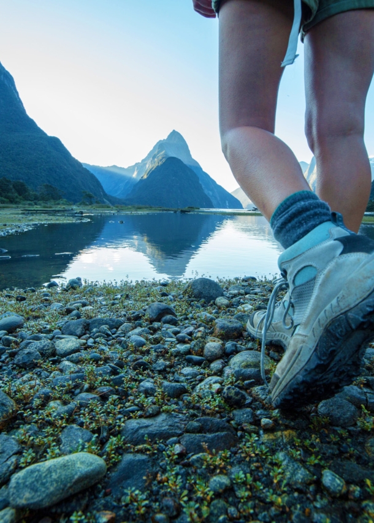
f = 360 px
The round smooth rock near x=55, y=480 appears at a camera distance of 19.2 inches.
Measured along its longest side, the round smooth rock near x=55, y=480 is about 5.3 inches.
